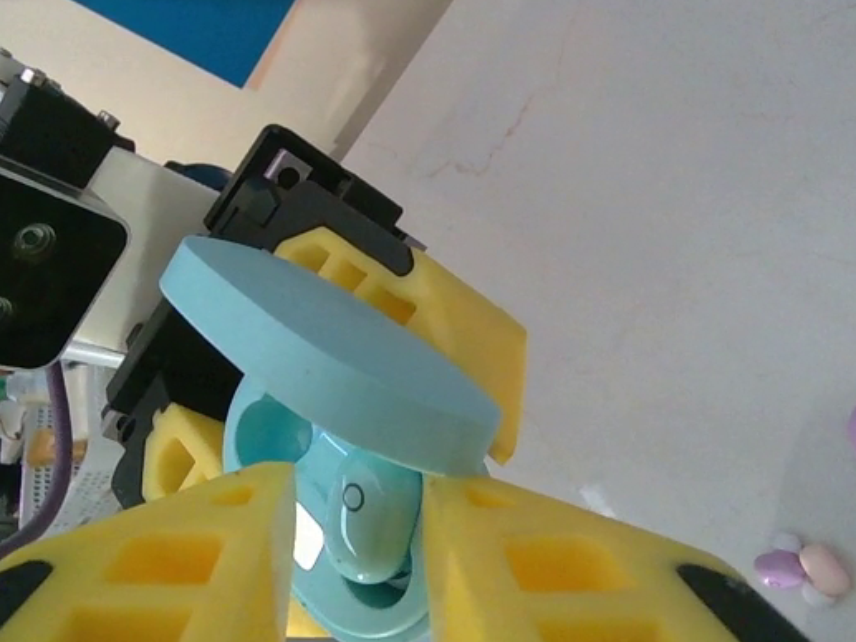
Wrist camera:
depth of the light blue earbud
I need it in millimetres. No need to be exact. 95 millimetres.
Determine the left-right offset of the light blue earbud from the fingertips. I need it in millimetres. No need to be exact. 4 millimetres to the right.
vertical distance from gripper axis to the light blue earbud (end-effector frame), in millimetres? No need to be exact. 6 millimetres down.
